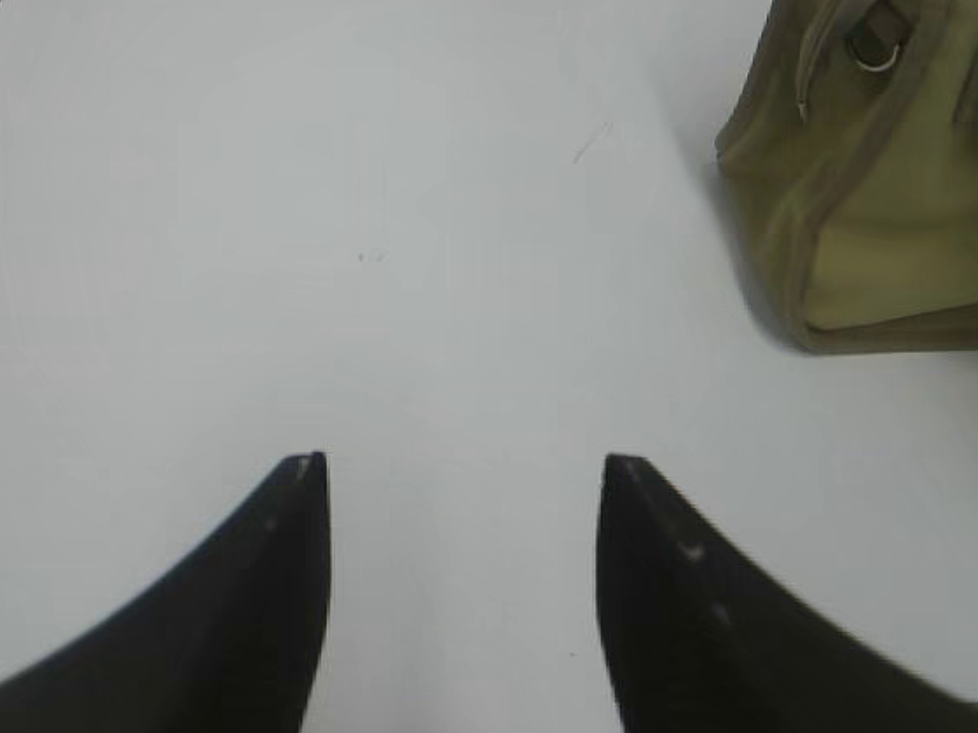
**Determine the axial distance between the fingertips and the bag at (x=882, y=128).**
23.9 cm

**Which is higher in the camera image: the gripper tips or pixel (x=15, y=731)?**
the gripper tips

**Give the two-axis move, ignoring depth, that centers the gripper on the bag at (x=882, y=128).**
right by 16.7 cm; up by 1.0 cm

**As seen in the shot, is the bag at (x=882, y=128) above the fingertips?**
yes

